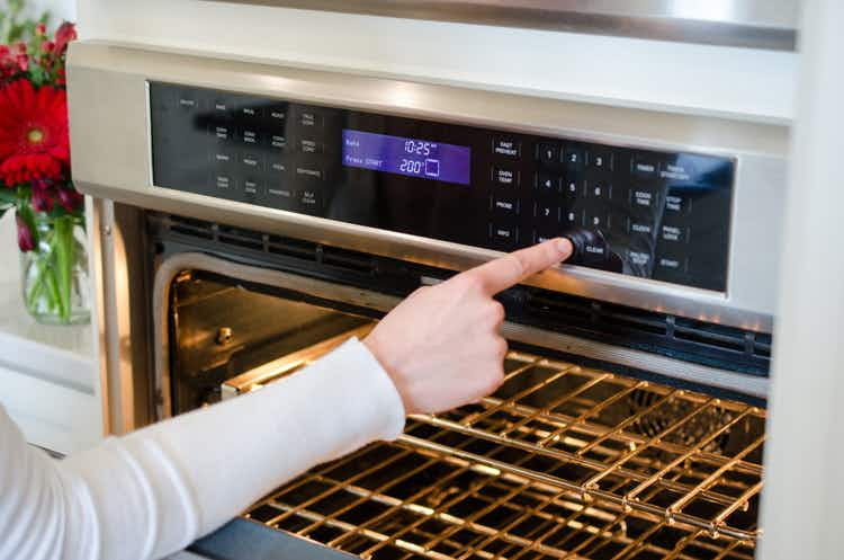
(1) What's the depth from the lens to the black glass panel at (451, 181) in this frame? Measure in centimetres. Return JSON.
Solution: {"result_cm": 165.6}
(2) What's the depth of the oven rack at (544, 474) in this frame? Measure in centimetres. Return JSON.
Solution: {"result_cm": 176.7}
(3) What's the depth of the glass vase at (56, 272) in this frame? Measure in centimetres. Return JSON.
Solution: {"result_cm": 234.1}
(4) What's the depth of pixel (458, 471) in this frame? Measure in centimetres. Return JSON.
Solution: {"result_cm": 196.8}
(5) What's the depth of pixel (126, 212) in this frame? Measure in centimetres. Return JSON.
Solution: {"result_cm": 192.1}
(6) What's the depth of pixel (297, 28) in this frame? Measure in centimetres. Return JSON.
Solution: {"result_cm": 174.0}
